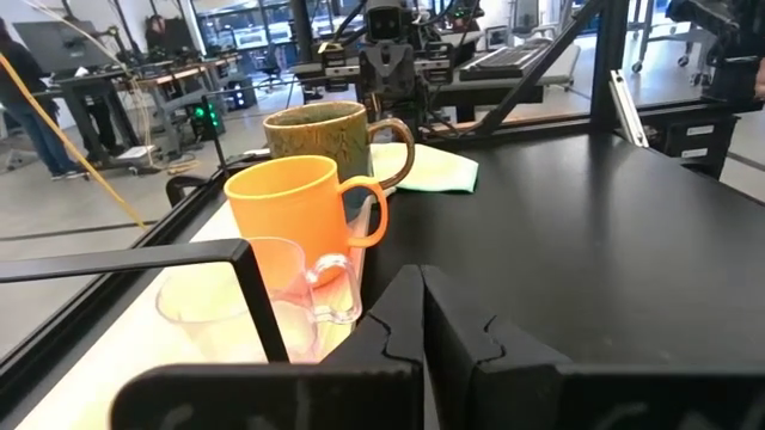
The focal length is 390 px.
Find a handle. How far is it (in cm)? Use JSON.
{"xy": [360, 180], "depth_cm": 29.6}
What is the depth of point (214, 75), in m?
4.487
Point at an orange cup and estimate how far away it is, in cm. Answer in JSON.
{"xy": [267, 201], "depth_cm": 25.9}
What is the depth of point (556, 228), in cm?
42.2
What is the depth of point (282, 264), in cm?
20.9
